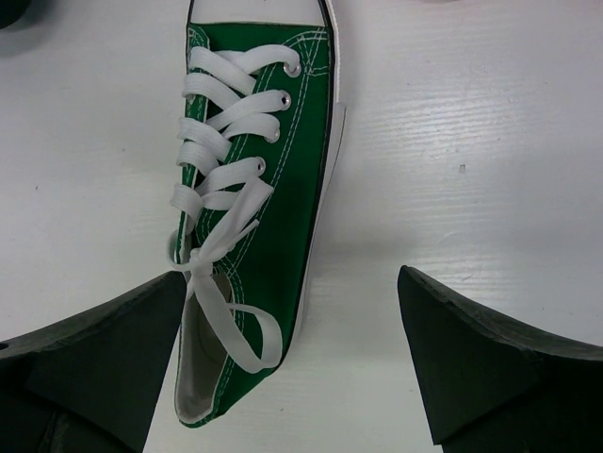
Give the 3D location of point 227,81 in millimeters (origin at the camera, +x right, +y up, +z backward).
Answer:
(-36, 70, -177)

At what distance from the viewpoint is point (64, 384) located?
0.075m

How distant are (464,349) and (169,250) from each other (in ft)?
0.423

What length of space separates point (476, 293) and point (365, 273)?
6.9 cm

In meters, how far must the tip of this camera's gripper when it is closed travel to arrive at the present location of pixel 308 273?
0.094

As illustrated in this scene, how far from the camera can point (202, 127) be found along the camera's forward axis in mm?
168

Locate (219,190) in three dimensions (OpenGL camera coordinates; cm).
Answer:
(-3.9, 1.8, -17.1)

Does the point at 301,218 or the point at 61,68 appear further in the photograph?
the point at 61,68

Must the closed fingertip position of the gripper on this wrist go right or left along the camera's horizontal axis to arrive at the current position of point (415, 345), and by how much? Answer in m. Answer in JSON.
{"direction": "right", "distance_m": 0.043}

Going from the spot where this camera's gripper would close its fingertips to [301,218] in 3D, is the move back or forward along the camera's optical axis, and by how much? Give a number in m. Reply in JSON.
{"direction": "forward", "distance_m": 0.055}

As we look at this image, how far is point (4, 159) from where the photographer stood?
264mm

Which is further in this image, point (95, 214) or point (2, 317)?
point (2, 317)

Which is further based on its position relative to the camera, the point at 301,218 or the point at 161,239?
the point at 161,239

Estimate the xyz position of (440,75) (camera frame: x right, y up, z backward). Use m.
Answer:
(0.078, 0.087, -0.210)

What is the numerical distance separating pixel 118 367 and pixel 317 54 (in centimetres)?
16.3

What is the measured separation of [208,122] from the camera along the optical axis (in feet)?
0.586

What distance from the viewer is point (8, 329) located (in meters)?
0.291

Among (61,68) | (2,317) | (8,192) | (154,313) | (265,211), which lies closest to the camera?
(154,313)

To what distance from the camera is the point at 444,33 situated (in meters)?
0.206

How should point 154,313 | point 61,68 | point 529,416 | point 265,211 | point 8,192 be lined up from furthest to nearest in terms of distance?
point 8,192
point 61,68
point 265,211
point 154,313
point 529,416

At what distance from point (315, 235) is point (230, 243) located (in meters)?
0.086

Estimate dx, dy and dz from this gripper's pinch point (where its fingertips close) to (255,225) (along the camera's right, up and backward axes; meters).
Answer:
(-0.018, 0.021, -0.034)

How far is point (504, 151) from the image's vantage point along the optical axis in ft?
0.694

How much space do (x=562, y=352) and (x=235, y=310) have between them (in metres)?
0.156

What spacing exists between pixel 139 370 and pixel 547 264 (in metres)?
0.223

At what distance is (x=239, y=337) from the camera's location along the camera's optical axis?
180mm

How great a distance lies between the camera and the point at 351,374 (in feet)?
0.823
